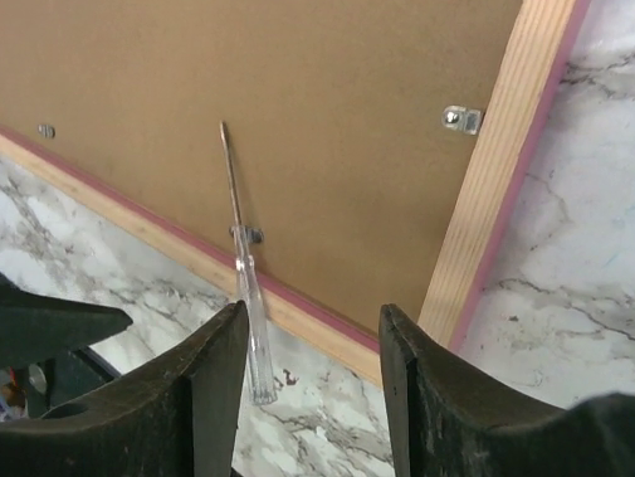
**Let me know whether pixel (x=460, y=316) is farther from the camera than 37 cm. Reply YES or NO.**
NO

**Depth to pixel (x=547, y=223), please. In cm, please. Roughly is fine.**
Estimated at 17 cm.

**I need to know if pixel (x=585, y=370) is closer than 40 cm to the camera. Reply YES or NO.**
YES

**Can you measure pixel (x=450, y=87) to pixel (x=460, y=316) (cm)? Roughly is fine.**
Looks like 8 cm.

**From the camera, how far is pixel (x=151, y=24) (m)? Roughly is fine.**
It's about 0.26 m away.

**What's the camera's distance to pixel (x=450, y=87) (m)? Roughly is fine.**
Close to 0.18 m.

